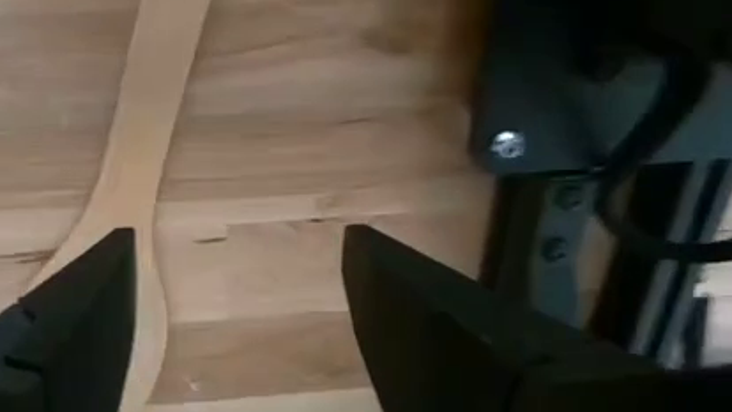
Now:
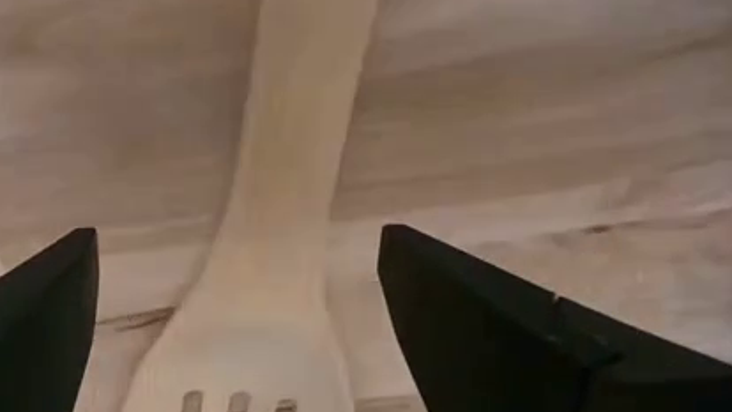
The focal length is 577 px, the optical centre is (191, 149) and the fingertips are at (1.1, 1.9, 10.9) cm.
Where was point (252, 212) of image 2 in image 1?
[110, 192]
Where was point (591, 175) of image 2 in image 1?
[311, 188]
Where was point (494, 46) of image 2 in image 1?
[252, 107]
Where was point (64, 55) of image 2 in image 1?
[3, 81]
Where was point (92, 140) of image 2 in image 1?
[13, 135]
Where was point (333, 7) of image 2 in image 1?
[163, 75]
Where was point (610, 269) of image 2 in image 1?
[323, 246]
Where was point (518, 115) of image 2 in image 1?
[268, 148]
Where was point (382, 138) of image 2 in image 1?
[188, 153]
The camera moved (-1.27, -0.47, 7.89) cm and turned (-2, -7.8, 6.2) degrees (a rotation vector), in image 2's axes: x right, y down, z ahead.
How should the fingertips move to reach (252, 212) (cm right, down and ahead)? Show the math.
Same point in image 1: (110, 192)
Lens distortion: small
With the camera's turn undone = (110, 192) rotated by (2, 7.8, -6.2) degrees = (193, 176)
Shift in x = 193 - 252 = -59 px
Pixels from centre = 193 - 191 = 2 px
Depth = (focal length × move right - pixels from centre × move ahead) / shift = (577 × (-1.27) - 2 × 7.89) / (-59) = (-732.79 - 15.78) / (-59) = -748.57 / (-59) = 12.7 cm
Right of the camera = (x - centre x) × depth / focal length = (252 - 191) × 12.7 / 577 = 1.3 cm
Down from the camera = (y - centre y) × depth / focal length = (212 - 149) × 12.7 / 577 = 1.4 cm
From the fingertips = (right, down, depth) - fingertips = (1.3, 1.4, 12.7) - (1.1, 1.9, 10.9) = (0.2, -0.5, 1.8) cm
Between the fingers? no
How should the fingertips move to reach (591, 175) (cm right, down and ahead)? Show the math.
Same point in image 1: (311, 188)
Lens distortion: small
With the camera's turn undone = (311, 188) rotated by (2, 7.8, -6.2) degrees = (398, 151)
Shift in x = 398 - 591 = -193 px
Pixels from centre = 398 - 191 = 207 px
Depth = (focal length × move right - pixels from centre × move ahead) / shift = (577 × (-1.27) - 207 × 7.89) / (-193) = (-732.79 - 1633.23) / (-193) = -2366.02 / (-193) = 12.3 cm
Right of the camera ≈ 8.7 cm
Down from the camera ≈ 0.6 cm
From the fingertips = (right, down, depth) - fingertips = (8.7, 0.6, 12.3) - (1.1, 1.9, 10.9) = (7.6, -1.3, 1.4) cm
Between the fingers? no
